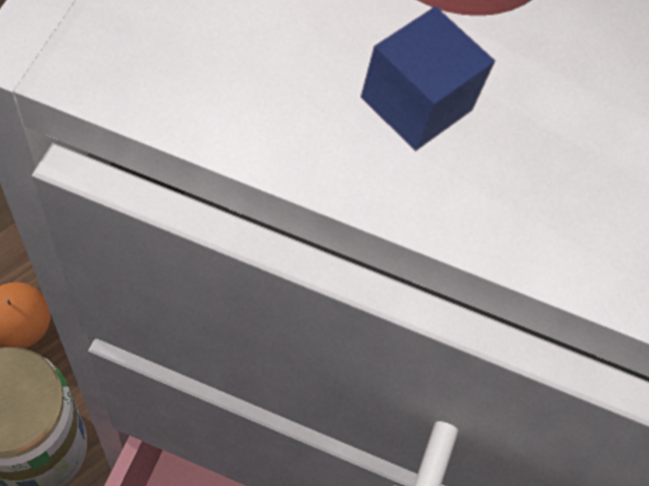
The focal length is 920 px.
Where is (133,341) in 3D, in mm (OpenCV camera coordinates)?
(-73, 38, 348)

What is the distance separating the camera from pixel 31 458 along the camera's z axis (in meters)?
0.664

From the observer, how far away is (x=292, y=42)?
0.261 metres

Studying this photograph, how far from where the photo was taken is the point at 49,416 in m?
0.660

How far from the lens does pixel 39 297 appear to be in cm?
80.5

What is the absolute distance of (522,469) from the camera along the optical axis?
0.308 meters

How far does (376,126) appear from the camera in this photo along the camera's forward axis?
0.826ft

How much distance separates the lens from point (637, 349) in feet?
0.778

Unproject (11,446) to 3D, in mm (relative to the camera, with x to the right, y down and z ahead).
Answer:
(-224, 146, 647)

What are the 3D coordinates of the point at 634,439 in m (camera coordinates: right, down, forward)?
(0.085, 0.054, 0.254)

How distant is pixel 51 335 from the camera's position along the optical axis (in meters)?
0.836

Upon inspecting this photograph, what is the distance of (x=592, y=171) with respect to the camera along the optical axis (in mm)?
254
